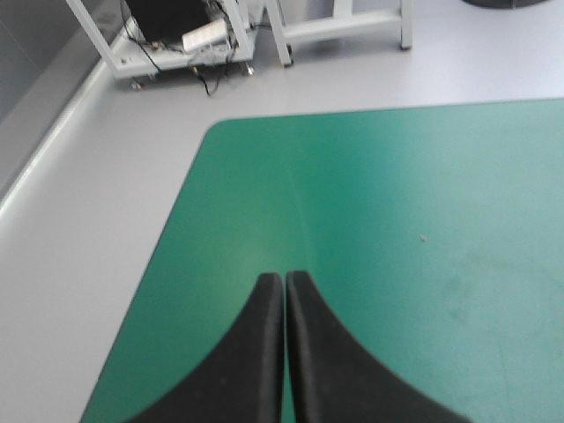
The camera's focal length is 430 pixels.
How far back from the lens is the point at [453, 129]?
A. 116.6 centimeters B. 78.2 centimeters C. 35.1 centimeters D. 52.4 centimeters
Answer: D.
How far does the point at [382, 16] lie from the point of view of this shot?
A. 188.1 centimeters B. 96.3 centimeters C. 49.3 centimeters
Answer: A.
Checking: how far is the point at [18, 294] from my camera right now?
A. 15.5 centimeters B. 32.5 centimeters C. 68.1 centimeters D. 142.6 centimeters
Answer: D.
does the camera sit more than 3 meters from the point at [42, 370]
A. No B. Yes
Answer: A.
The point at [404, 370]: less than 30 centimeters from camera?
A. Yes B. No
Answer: B.
